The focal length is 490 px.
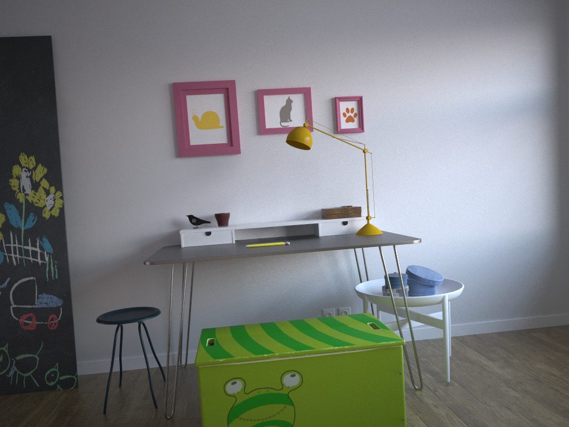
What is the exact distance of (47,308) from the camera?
278 cm

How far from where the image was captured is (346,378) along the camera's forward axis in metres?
1.88

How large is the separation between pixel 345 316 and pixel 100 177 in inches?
66.6

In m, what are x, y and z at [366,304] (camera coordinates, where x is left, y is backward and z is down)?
(-0.44, -2.60, 0.48)

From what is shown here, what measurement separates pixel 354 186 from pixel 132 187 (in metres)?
1.37

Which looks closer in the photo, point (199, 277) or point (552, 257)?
point (199, 277)

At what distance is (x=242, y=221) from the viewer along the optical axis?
3072 mm

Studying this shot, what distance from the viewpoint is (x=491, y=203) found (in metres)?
3.25

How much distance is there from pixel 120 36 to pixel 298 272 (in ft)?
5.81

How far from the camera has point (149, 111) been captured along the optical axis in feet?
9.81

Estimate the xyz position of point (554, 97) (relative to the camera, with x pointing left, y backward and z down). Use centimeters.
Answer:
(-177, -328, -75)

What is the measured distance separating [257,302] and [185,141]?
109 centimetres

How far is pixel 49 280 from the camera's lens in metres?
2.79

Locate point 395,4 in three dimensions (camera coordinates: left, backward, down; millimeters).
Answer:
(-689, -3140, -1293)

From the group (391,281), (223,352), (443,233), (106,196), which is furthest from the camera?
(443,233)

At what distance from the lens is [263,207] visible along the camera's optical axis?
309 centimetres

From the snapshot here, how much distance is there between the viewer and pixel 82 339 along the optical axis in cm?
298

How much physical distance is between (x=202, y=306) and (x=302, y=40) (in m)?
1.76

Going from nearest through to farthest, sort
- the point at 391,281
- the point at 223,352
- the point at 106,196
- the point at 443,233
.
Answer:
the point at 223,352 < the point at 391,281 < the point at 106,196 < the point at 443,233

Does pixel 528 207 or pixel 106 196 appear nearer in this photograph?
pixel 106 196

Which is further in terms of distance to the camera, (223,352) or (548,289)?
(548,289)

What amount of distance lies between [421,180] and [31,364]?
8.48 feet

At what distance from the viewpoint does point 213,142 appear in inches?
119
